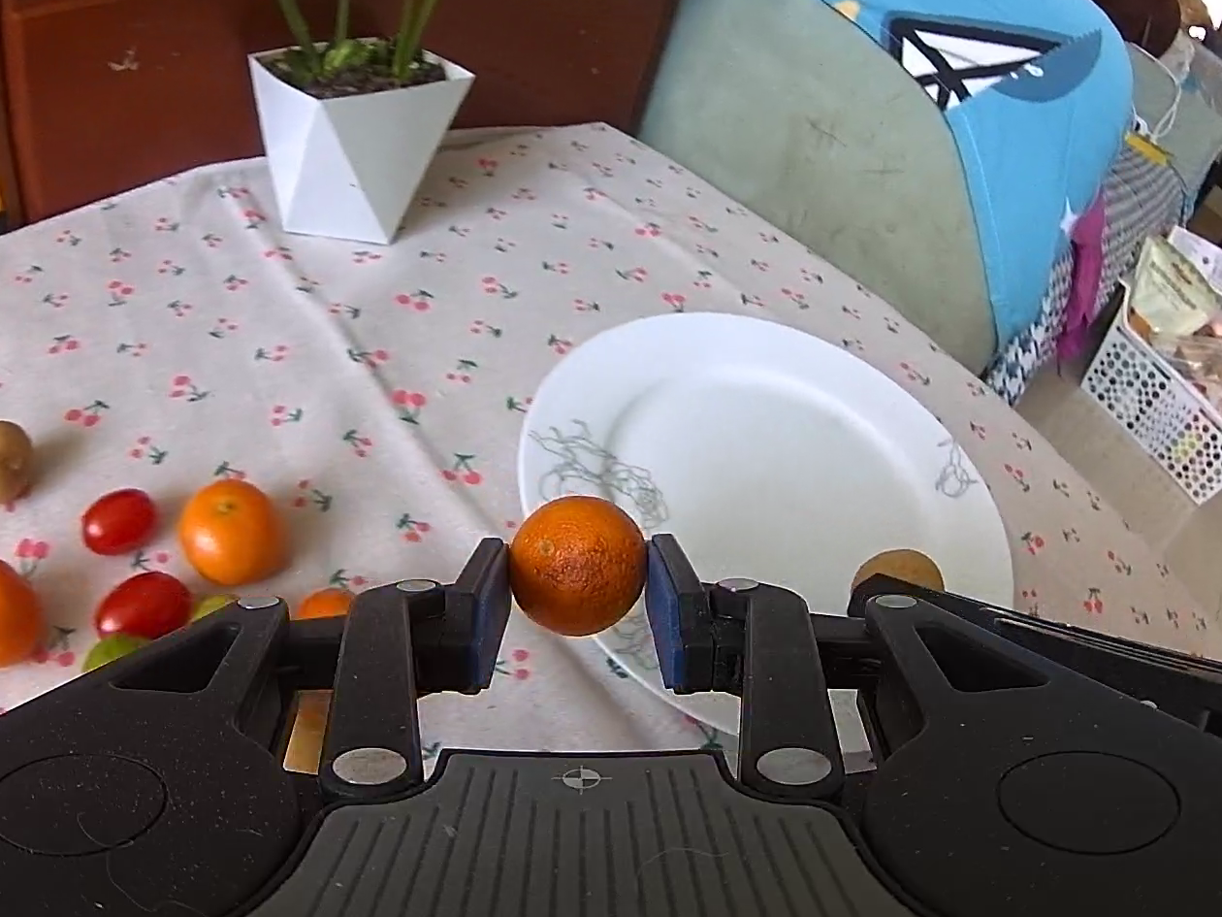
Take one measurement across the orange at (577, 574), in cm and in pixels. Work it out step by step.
Physical size ≈ 2.8 cm
Endpoints: (577, 496), (577, 636)
Size in the image = 636 − 496 = 140 px
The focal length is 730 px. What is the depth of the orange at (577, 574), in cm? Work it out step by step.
Depth = focal length × physical size ÷ size in the image = 730 × 2.8 ÷ 140 = 14.6 cm
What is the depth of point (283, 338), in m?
0.278
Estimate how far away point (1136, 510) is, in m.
0.930
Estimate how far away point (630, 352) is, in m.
0.303
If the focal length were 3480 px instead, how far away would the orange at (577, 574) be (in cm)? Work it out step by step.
Depth = focal length × physical size ÷ size in the image = 3480 × 2.8 ÷ 140 = 69.6 cm
